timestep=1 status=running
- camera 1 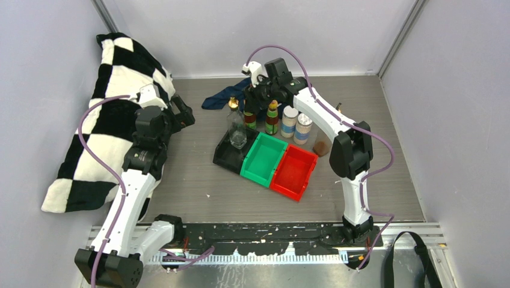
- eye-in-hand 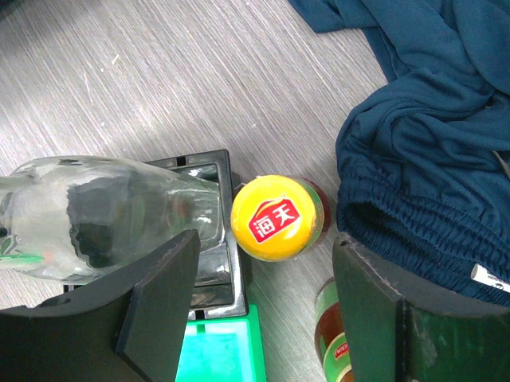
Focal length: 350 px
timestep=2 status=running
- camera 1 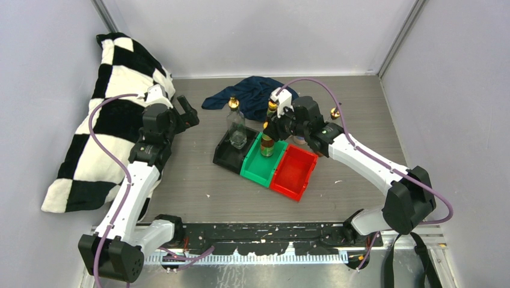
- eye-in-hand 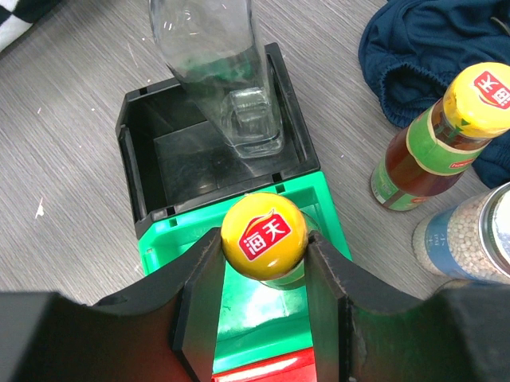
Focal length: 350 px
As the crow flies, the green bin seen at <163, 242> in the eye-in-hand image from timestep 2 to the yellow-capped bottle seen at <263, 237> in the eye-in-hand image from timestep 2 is 8 inches.
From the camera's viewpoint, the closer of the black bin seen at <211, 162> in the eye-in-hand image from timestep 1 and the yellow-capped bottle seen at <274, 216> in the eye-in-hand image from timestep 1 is the yellow-capped bottle.
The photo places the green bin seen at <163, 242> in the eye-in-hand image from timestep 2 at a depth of 12 inches.
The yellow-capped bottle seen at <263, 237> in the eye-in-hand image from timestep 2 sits 5 inches from the camera.
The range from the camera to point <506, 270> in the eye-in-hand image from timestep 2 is 7 inches.
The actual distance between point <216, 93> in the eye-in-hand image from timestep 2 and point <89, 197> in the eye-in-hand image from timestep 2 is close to 9 inches.
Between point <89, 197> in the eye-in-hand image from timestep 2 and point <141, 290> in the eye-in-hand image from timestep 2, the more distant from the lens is point <89, 197> in the eye-in-hand image from timestep 2.
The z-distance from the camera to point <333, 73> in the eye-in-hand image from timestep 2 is 14 inches.
